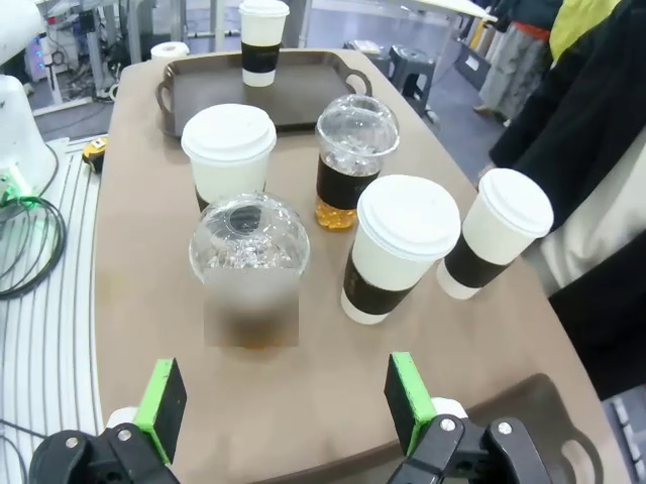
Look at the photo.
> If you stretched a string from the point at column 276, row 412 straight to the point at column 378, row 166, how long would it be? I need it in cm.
Around 27.5 cm.
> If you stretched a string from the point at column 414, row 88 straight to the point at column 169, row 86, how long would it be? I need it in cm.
Around 209.8 cm.
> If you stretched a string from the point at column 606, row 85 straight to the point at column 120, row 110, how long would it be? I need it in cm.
Around 80.6 cm.
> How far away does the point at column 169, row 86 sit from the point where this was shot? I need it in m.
Around 0.608 m.
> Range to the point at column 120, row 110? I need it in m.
Around 0.577 m.
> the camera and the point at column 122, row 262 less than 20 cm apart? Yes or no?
No.
